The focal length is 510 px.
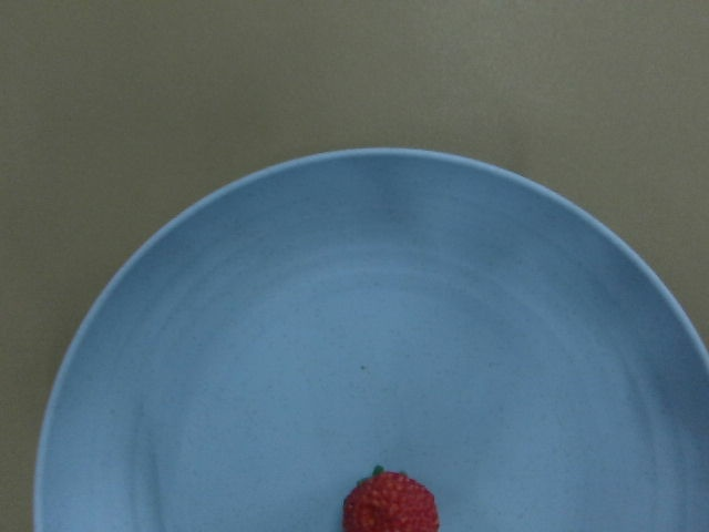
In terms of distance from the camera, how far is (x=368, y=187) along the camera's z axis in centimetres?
17.5

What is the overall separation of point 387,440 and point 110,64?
0.608ft

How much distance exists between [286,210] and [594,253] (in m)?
0.105

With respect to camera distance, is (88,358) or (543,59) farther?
(543,59)

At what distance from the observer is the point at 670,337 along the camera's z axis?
164mm

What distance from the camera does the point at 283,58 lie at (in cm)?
20.6

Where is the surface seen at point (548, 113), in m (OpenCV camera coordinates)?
(0.075, -0.059, 0.199)

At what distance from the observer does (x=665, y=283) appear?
0.191 metres

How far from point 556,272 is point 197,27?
0.170 metres

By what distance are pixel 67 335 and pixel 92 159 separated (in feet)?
0.232

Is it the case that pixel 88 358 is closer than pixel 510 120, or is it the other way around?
pixel 88 358

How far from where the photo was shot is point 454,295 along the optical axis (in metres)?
0.189

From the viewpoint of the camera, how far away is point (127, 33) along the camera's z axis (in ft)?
0.690

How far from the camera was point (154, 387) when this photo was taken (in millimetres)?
185

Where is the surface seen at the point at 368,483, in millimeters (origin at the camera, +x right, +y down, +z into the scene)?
(4, 78, 182)

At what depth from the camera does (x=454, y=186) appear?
0.173 metres

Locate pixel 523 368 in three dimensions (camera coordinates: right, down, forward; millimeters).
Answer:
(61, 38, 186)

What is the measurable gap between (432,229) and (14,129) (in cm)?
17.4

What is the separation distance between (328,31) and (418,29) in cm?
3.6

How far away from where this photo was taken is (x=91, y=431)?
17.5 centimetres

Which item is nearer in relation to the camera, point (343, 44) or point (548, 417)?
point (548, 417)
